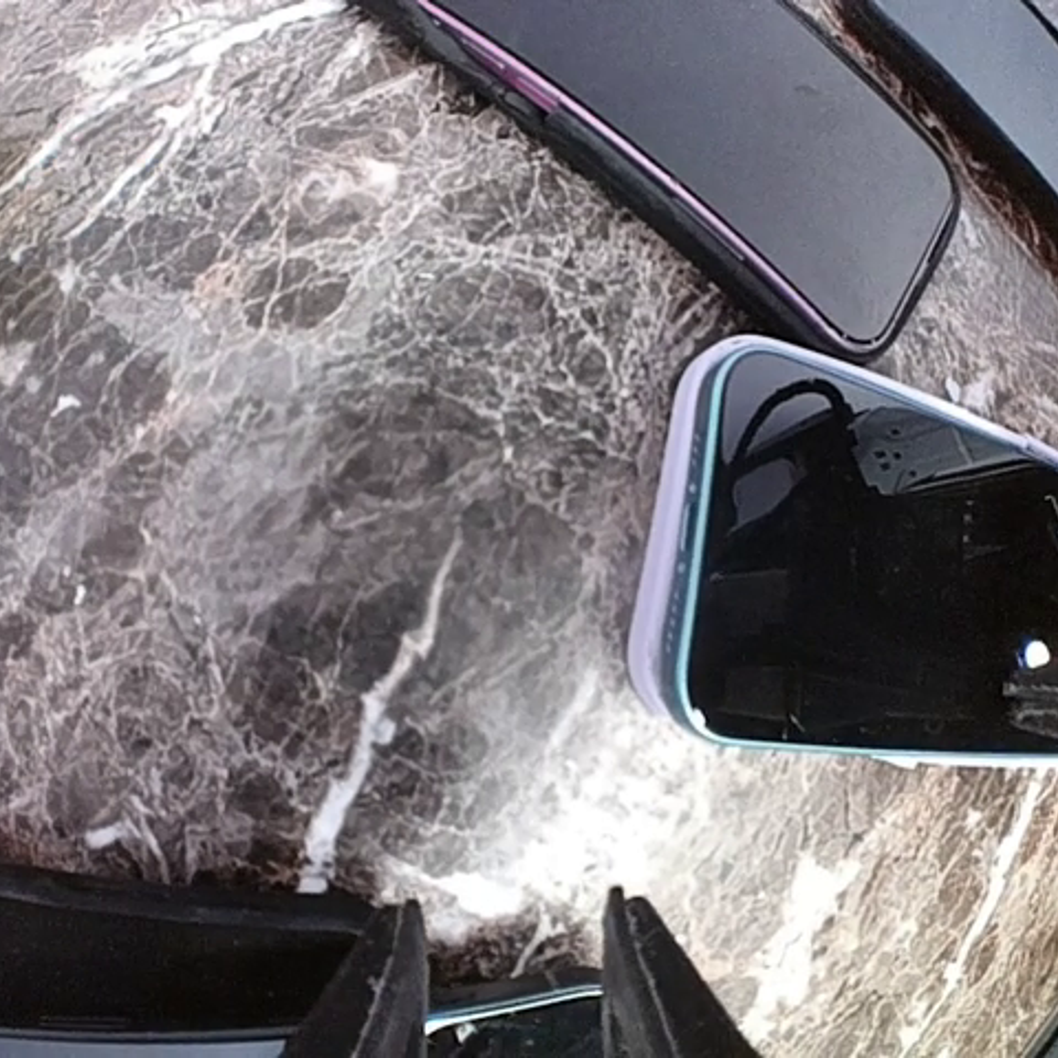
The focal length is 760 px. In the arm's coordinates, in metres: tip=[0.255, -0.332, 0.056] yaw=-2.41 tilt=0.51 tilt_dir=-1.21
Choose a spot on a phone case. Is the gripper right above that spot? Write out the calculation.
Phone case: pixel (576, 144)
Where the gripper would land: (468, 834)
Error right in the picture ≈ 0.021 m
Error up in the picture ≈ 0.131 m
Picture right, in the arm's axes = (cos(yaw), sin(yaw)) = (cos(-2.41), sin(-2.41)) = (-0.744, -0.668)
Picture up, in the arm's axes = (-sin(yaw), cos(yaw)) = (0.668, -0.744)
Move = error right × picture right + error up × picture up = 0.021 × (-0.744, -0.668) + 0.131 × (0.668, -0.744) = (0.072, -0.111) m
New position = tip + move = (0.255, -0.332) + (0.072, -0.111) = (0.327, -0.443) m
Distance to move = √(0.072² + (-0.111)²) = 0.132 m
Lined up (within 0.02 m)? 0.132 ≥ 0.02, so no
